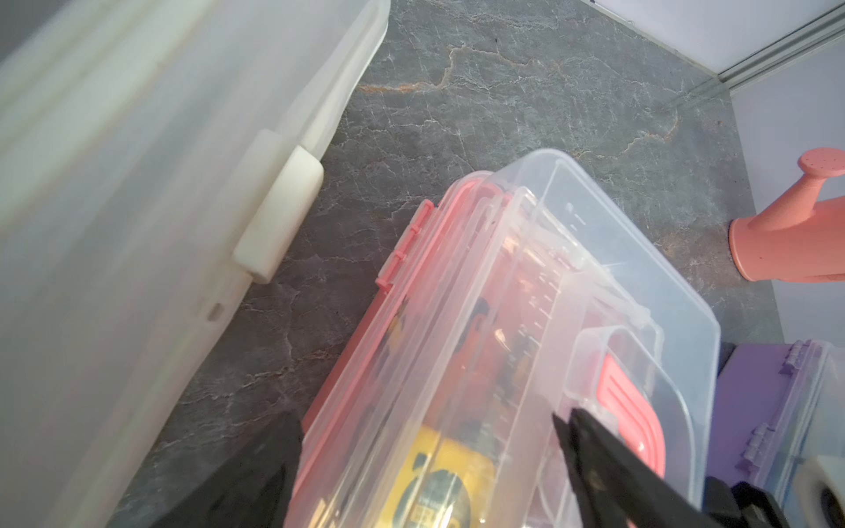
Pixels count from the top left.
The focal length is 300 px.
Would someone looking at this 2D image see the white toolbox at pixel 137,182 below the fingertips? No.
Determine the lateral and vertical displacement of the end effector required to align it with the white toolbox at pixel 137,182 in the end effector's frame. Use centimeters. Left: 6.5 cm, then up: 7.3 cm.
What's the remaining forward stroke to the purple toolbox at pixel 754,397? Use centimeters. 15.7 cm.
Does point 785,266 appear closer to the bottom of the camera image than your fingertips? No.
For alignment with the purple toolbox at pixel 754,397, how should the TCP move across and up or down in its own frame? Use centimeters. Right: 35.3 cm, then down: 17.7 cm.
